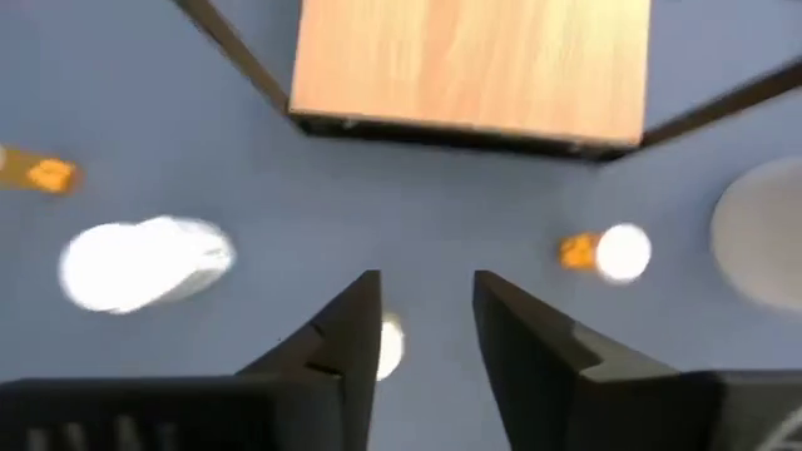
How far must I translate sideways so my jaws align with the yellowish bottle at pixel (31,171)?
0.233 metres to the left
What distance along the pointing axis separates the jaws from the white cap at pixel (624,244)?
0.085 metres
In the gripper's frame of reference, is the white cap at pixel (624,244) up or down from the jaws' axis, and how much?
0.020 metres down
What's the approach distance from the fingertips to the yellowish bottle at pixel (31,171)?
0.149 metres
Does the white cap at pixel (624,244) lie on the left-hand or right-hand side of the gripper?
right
